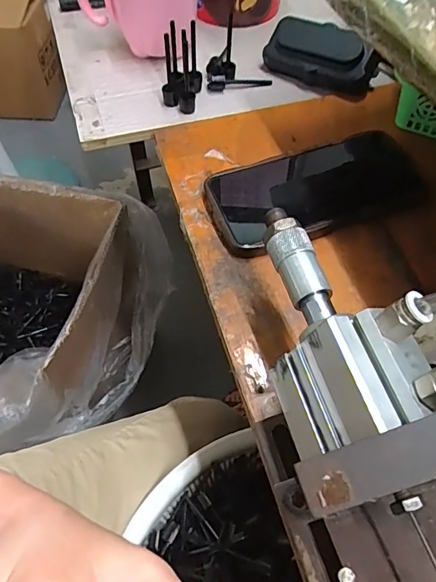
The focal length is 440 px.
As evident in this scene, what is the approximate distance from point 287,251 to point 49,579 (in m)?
0.175

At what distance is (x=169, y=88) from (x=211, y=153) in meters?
0.084

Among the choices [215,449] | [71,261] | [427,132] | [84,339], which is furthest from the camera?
[71,261]

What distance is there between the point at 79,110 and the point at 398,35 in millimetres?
286

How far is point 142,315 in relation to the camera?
73.5cm

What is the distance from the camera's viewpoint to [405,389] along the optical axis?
17.7 centimetres

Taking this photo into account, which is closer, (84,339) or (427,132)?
(427,132)

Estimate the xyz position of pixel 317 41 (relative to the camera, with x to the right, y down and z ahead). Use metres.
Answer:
(0.094, -0.236, 0.419)

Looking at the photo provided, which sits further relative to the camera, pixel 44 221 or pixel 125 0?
pixel 44 221

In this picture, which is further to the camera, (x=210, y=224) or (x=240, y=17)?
(x=240, y=17)

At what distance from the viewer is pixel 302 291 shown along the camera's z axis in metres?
0.227

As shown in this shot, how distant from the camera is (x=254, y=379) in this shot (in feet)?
0.908

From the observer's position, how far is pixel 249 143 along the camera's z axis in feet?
1.282

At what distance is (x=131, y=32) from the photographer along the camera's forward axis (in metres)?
0.434

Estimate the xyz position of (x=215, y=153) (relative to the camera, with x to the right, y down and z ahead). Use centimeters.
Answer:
(-0.2, -11.8, 37.8)

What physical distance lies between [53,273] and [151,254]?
374 millimetres

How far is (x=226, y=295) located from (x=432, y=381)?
0.159 metres

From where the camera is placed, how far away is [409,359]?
0.615 feet

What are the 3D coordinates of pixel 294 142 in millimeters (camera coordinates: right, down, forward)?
(67, -130, 388)

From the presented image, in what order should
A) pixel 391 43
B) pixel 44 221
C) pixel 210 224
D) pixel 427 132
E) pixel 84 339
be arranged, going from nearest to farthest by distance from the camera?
pixel 391 43 → pixel 210 224 → pixel 427 132 → pixel 84 339 → pixel 44 221

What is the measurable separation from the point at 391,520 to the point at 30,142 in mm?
1471

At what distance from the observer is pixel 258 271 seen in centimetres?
31.7

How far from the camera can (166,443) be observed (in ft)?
1.492
